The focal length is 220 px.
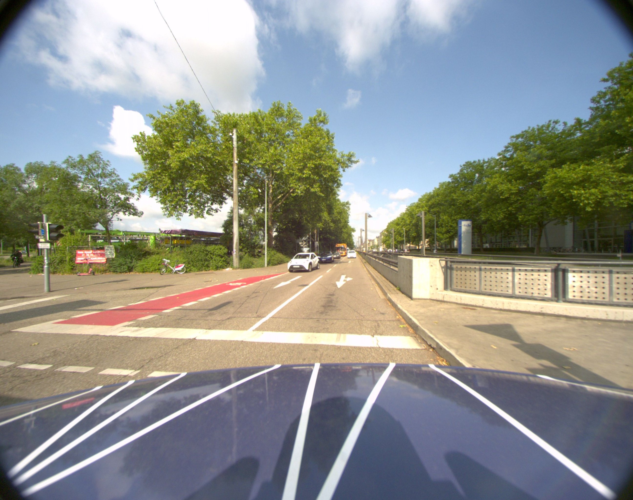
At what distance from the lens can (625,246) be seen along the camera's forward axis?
3722cm

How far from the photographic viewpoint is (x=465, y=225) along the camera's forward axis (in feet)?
115

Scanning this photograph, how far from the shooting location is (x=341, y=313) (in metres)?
6.95

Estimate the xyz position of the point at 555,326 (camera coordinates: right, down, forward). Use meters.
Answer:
(3.52, 1.08, 3.28)

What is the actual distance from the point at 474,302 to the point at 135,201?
2107cm

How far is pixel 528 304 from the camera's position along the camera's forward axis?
11.3ft

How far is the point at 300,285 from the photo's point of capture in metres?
11.2

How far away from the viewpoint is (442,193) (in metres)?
51.8

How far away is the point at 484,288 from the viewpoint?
3.75 meters

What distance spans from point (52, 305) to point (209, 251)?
9.70m

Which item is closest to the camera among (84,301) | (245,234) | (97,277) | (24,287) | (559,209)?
(84,301)

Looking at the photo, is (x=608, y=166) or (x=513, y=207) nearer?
(x=608, y=166)

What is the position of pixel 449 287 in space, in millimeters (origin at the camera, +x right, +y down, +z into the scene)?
(2370, 637, 3994)

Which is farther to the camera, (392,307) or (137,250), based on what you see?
(137,250)

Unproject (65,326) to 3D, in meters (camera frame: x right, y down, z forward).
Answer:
(-6.24, 1.82, 5.49)

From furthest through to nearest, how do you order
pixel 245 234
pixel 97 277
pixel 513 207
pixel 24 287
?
1. pixel 513 207
2. pixel 245 234
3. pixel 97 277
4. pixel 24 287

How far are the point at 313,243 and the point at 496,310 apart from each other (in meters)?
55.1

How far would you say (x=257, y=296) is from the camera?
8.71 meters

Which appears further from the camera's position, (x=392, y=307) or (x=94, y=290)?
(x=94, y=290)

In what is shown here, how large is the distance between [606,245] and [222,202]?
6383cm

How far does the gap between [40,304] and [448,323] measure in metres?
13.6

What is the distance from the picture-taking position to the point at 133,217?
53.6ft

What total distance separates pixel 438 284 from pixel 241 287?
356 inches
